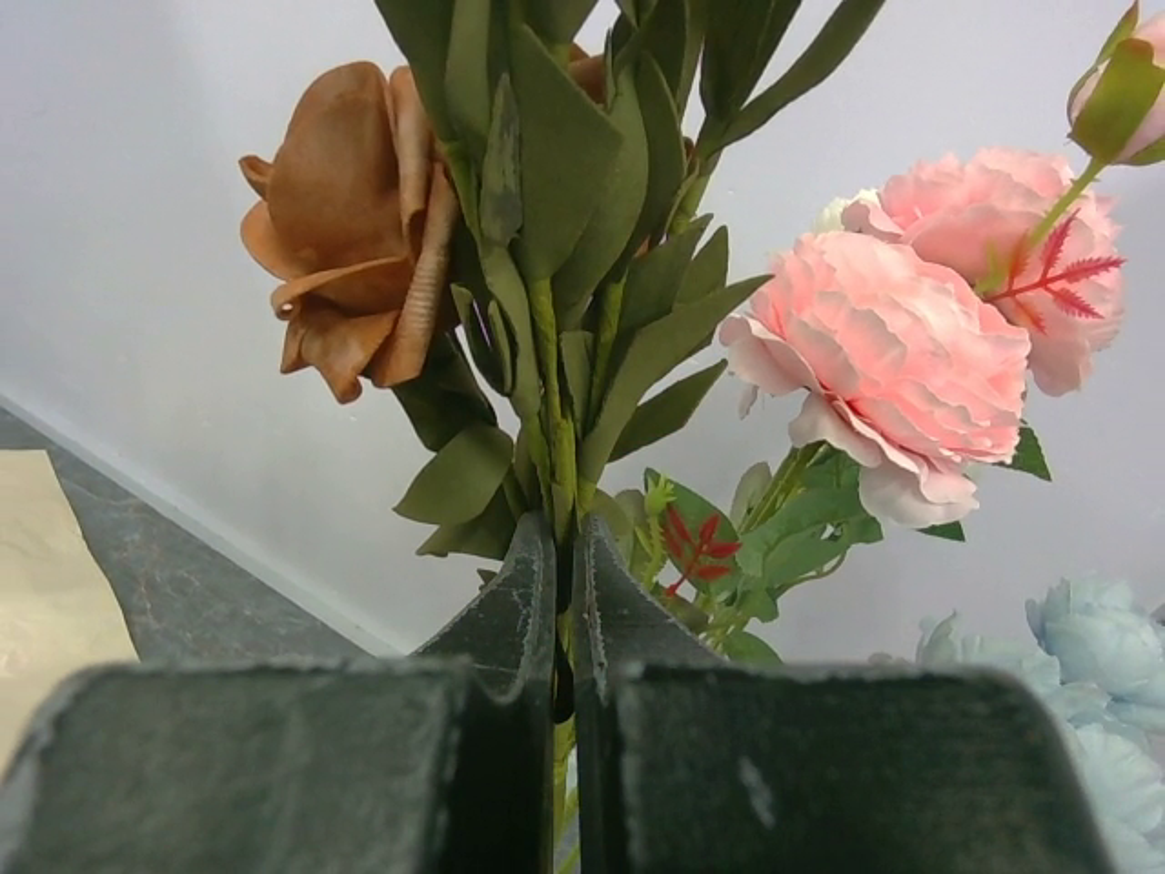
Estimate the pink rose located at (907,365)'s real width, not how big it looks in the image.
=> 6.8 centimeters.
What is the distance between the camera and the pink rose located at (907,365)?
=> 15.7 centimeters.
